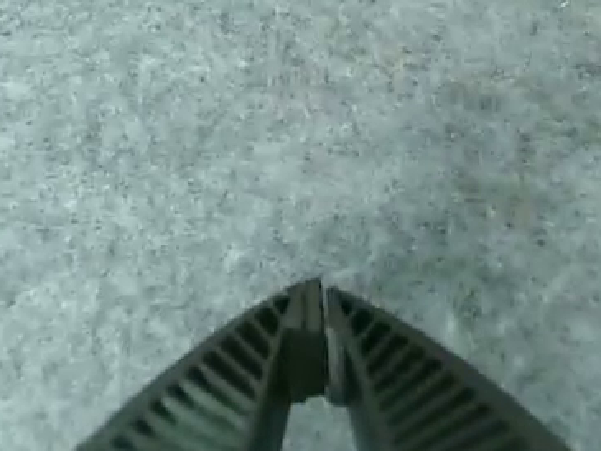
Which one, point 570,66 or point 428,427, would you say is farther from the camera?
point 570,66

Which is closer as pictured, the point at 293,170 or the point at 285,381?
the point at 285,381

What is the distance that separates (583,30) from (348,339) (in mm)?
136

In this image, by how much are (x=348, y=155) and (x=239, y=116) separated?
0.030 metres

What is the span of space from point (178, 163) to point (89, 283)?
0.035 meters

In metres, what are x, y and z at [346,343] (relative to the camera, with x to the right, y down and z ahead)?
(0.007, 0.017, 0.110)

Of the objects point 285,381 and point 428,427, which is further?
point 285,381

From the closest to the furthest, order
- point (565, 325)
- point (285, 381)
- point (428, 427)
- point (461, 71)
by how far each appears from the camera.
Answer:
1. point (428, 427)
2. point (285, 381)
3. point (565, 325)
4. point (461, 71)

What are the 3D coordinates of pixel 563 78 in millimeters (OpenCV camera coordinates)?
(72, -40, 195)

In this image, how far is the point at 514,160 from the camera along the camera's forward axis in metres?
0.187

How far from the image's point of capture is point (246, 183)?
18.6 cm

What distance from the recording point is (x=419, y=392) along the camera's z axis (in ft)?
0.316

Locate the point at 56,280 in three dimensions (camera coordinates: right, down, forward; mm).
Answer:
(-56, 12, 179)

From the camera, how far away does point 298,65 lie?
0.197 meters

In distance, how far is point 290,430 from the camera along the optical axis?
0.166 m

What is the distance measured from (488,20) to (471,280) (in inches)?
3.00

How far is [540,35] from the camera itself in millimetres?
200

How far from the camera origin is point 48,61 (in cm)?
19.9

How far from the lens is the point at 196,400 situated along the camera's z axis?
0.304 ft

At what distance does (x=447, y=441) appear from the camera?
0.284 feet

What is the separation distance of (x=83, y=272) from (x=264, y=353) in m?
0.084

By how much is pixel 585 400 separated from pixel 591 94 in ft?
0.265

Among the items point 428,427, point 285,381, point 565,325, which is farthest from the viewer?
point 565,325
